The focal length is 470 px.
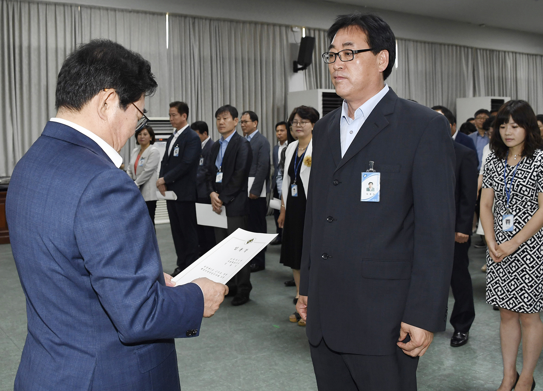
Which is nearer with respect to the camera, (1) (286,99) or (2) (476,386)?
(2) (476,386)

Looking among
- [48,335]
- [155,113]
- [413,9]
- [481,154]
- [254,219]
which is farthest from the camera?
[413,9]

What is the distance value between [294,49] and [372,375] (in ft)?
28.5

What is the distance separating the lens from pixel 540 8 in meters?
10.2

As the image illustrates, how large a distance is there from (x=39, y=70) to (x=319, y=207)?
7.24 meters

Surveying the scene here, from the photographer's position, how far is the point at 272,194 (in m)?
7.90

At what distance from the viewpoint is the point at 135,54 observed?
3.67 ft

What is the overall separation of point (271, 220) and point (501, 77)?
7.73 m

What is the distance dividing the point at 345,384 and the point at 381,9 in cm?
991

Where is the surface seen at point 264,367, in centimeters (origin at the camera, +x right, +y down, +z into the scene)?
(-4, 102, 280)

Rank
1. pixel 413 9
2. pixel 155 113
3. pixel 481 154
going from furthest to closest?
pixel 413 9, pixel 155 113, pixel 481 154

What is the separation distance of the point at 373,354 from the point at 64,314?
87 centimetres

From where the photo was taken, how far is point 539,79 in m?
13.0

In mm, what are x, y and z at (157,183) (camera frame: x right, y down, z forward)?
(-1182, -127, 4918)

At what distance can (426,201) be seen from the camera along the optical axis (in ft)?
4.40

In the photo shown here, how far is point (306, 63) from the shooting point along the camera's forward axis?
9.21 meters

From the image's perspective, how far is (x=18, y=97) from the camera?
7.30m

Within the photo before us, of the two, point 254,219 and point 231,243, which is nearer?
point 231,243

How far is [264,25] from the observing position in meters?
9.08

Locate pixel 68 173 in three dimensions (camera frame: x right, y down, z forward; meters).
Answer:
(-0.41, -0.04, 0.95)

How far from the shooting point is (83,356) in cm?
101

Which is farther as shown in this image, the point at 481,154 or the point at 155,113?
the point at 155,113

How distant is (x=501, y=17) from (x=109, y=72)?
39.2 ft
